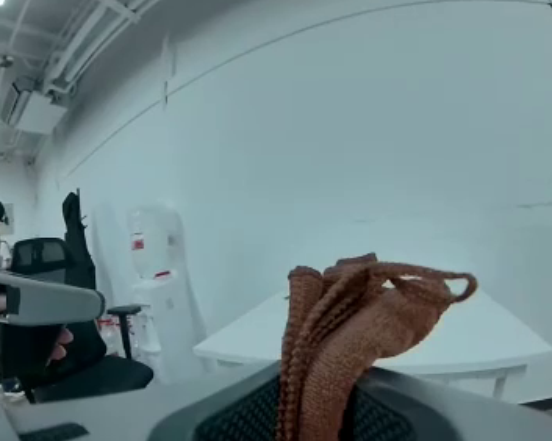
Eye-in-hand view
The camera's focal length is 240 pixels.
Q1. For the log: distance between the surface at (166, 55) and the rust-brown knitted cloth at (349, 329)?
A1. The surface at (166, 55) and the rust-brown knitted cloth at (349, 329) sit about 2342 millimetres from each other.

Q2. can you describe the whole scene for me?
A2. a brown knitted cloth with a loop hangs from a dark gripper in the foreground. behind it there's a white table against a plain white wall, with a white water dispenser and a black office chair off to the left. pipes and ceiling fixtures show in the upper left corner.

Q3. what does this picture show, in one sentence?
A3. it shows a gripper holding up a brown knitted cloth in a white-walled room with a table, a water dispenser and an office chair.

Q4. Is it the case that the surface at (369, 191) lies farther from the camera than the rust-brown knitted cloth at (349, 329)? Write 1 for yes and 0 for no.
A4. 1

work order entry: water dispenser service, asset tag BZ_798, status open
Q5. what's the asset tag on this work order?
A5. the asset tag is BZ_798.

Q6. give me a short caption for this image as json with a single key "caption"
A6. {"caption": "a gripper holding a brown knitted cloth in a white room"}

